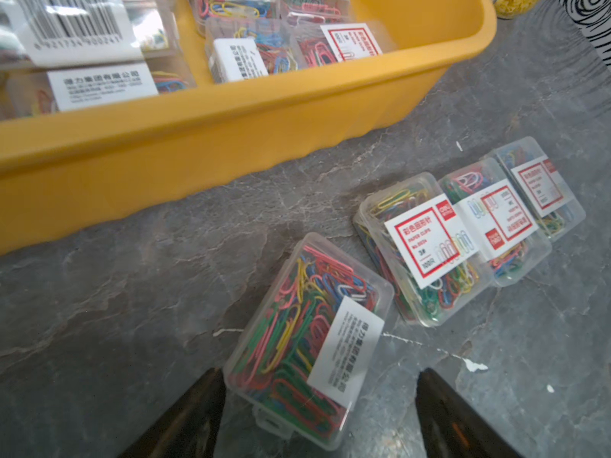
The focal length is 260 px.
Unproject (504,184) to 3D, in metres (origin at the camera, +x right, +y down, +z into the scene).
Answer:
(0.130, -0.027, 0.159)

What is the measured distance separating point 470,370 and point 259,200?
14.9 centimetres

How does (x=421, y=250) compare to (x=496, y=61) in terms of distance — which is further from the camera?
(x=496, y=61)

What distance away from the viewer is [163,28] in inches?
4.56

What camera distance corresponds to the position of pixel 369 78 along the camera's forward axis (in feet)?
0.29

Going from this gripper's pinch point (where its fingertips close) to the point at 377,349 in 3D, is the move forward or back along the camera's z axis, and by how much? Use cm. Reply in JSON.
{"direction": "forward", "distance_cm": 3.7}

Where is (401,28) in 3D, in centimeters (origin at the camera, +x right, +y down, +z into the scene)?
(6.9, -13.4, 17.9)

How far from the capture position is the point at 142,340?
0.366 ft

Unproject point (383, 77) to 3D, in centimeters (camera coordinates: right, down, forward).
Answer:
(2.9, -5.3, 9.4)

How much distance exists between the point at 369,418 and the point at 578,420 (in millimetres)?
138

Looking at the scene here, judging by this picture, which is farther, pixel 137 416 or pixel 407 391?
pixel 407 391

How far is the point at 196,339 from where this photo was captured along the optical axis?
11.6 centimetres

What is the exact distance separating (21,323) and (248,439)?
0.10m

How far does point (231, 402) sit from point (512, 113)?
31.3cm

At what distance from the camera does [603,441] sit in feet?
0.47

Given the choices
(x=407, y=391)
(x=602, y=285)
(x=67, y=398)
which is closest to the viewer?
(x=67, y=398)

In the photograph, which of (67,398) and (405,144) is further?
(405,144)

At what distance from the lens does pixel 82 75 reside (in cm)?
11.2

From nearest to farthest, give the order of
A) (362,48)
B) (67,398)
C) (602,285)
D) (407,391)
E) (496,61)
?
(67,398) < (407,391) < (362,48) < (602,285) < (496,61)

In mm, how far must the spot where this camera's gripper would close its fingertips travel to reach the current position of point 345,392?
14

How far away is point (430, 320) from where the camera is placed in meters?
0.12

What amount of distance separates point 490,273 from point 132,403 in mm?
179

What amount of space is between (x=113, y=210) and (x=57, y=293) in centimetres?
4.2

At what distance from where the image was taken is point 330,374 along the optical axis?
0.10 metres

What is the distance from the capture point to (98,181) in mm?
83

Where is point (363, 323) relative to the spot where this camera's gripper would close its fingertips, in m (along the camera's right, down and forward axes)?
(0.019, -0.013, 0.016)

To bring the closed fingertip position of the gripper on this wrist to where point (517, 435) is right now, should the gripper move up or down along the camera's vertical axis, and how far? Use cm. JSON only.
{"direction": "down", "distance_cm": 5.5}
